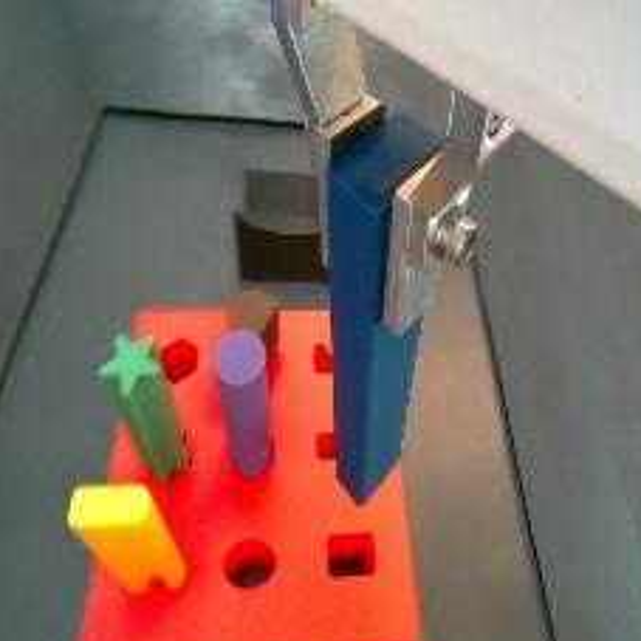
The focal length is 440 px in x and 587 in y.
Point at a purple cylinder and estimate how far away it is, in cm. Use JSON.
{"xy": [241, 360], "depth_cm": 27.7}
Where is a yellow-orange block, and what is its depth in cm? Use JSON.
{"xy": [122, 526], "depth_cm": 22.8}
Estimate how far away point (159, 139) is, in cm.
59.6
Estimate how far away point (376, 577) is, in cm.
32.7
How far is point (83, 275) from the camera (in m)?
0.48
